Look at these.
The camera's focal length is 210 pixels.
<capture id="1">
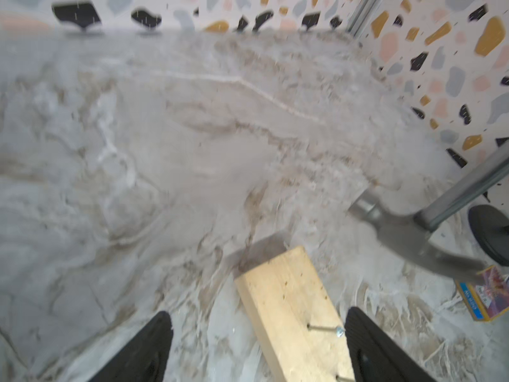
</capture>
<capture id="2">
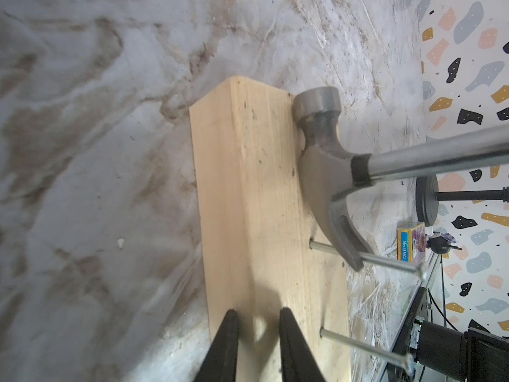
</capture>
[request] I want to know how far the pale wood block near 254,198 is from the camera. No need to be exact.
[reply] Roughly 9 cm.
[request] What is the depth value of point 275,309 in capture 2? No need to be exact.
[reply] Roughly 9 cm.
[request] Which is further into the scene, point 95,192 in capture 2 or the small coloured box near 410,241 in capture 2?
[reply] The small coloured box near 410,241 in capture 2.
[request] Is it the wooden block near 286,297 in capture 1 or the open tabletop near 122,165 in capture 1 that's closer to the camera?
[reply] The wooden block.
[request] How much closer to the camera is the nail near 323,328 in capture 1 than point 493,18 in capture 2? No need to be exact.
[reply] 21 cm.
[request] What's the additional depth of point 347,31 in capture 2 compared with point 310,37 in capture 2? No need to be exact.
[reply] Roughly 5 cm.
